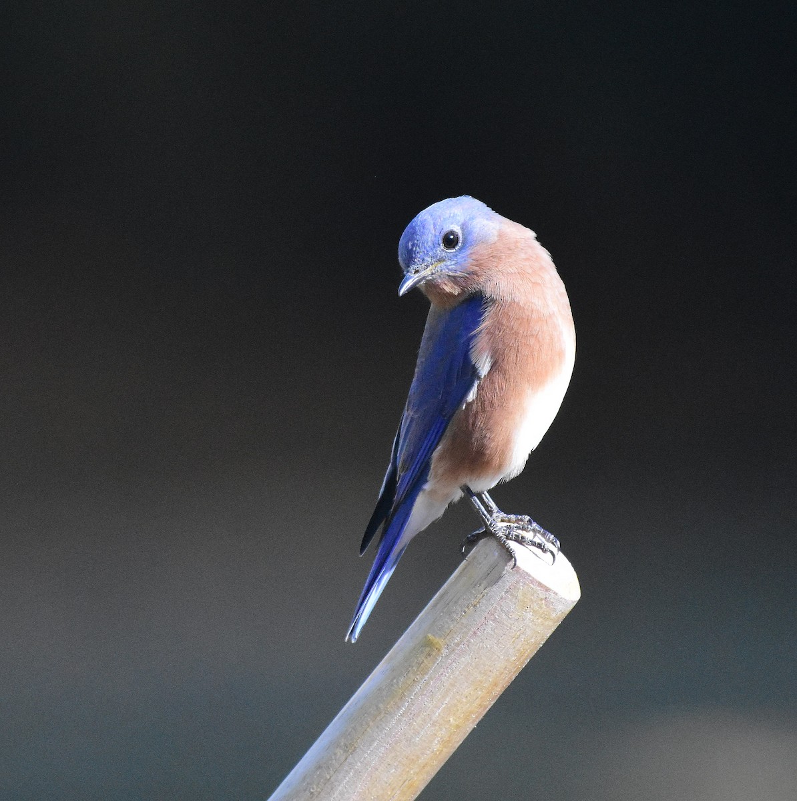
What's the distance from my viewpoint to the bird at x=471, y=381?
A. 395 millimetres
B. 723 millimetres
A.
